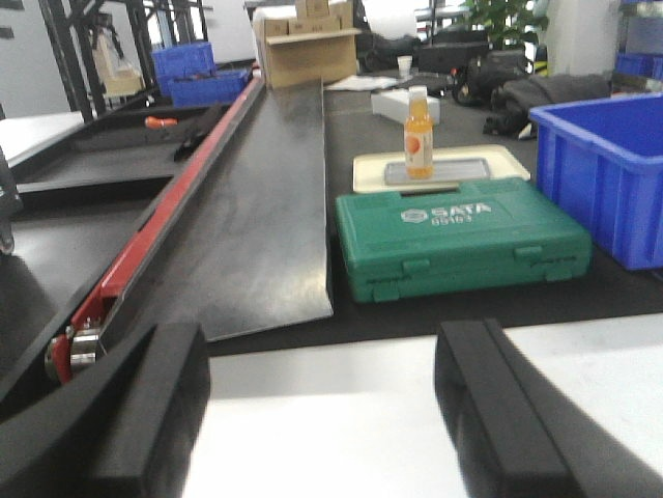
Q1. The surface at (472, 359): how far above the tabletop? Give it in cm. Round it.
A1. Its height is 41cm.

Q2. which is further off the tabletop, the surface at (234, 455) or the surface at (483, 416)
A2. The surface at (483, 416) is higher.

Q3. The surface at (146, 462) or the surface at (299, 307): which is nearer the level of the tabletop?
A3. The surface at (299, 307) is lower.

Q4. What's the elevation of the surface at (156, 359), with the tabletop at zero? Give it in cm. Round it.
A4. Its height is 41cm.

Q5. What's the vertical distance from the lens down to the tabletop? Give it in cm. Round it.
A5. It's 48cm up.

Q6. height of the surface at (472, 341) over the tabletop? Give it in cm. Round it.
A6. Its height is 41cm.

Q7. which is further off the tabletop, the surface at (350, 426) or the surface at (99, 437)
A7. It's the surface at (99, 437).

